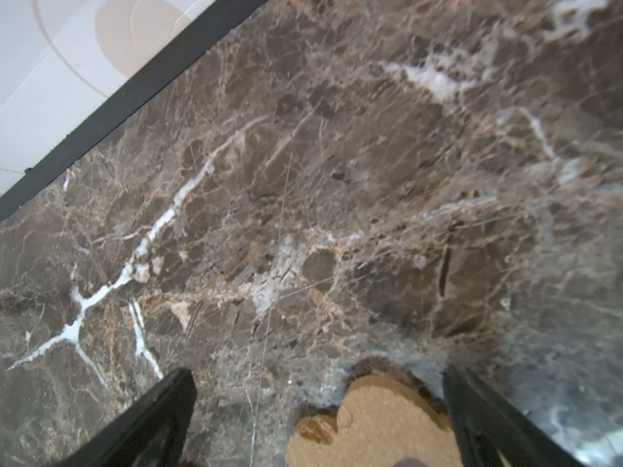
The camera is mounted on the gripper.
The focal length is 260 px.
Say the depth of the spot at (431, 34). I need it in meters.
0.09 m.

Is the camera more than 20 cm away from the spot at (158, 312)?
Nope.

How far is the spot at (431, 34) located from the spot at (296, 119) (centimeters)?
6 cm.

